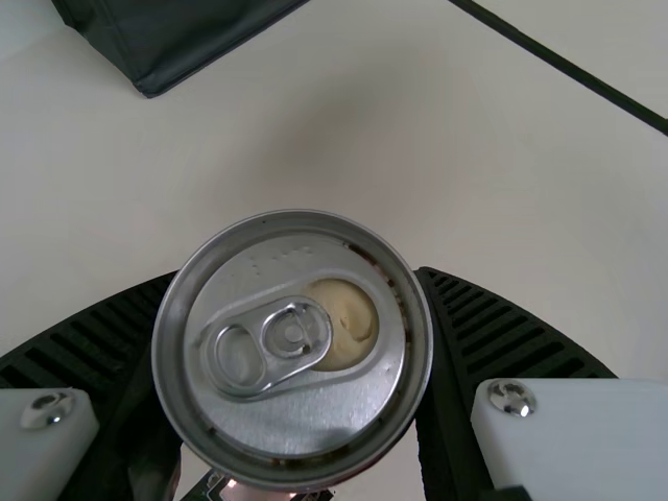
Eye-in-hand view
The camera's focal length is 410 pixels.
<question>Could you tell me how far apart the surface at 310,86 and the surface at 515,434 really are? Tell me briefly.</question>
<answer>~0.325 metres</answer>
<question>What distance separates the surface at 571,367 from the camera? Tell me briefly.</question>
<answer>0.079 metres.</answer>
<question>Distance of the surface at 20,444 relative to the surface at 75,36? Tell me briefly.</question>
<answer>Around 0.397 metres.</answer>
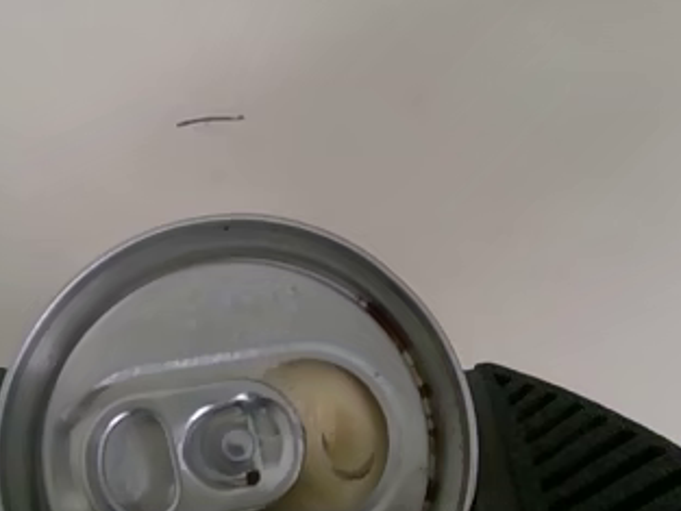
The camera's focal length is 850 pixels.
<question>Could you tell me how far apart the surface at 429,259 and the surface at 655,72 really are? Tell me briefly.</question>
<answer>~0.123 metres</answer>
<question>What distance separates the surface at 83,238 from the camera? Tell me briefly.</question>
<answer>0.272 metres.</answer>
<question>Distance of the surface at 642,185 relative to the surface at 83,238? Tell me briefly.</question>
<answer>Around 0.202 metres.</answer>
